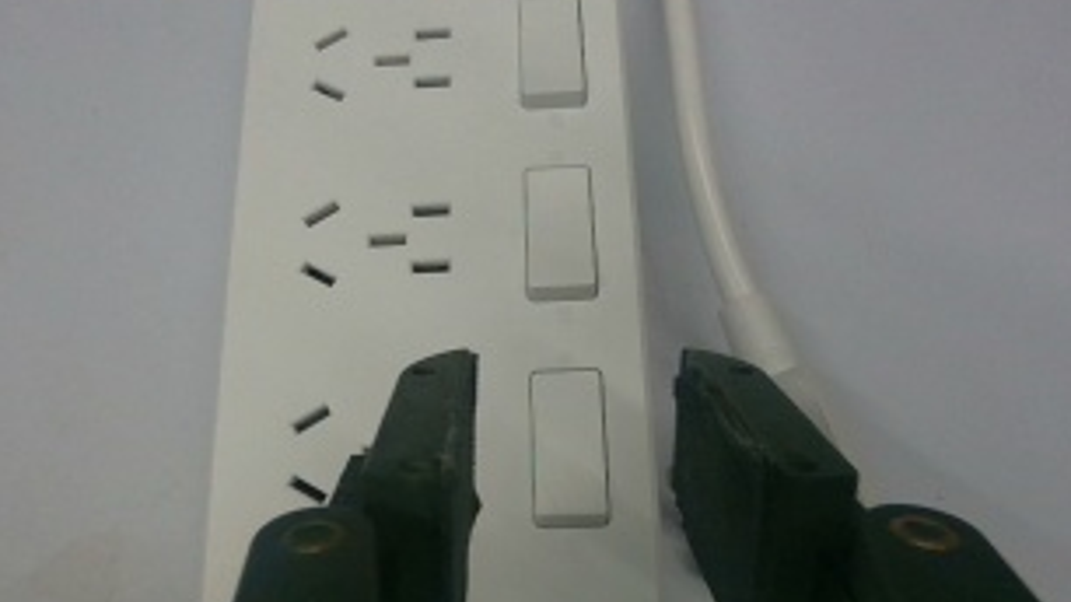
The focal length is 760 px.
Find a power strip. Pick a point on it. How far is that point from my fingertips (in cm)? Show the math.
Where the fingertips would meet: at (570, 411), depth ≈ 11.2 cm
Power strip: at (435, 236), depth ≈ 15.8 cm
Ahead = object depth - fingertip depth = 15.8 - 11.2 = 4.6 cm
Right of the fingertips ≈ -2.4 cm
Down from the fingertips ≈ -3.4 cm
Straight-line distance = sqrt(ahead^2 + right^2 + down^2) = sqrt(4.6^2 + (-2.4)^2 + (-3.4)^2) = 6.2 cm
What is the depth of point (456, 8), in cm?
17.3
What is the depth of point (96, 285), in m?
0.190
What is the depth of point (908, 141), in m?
0.180
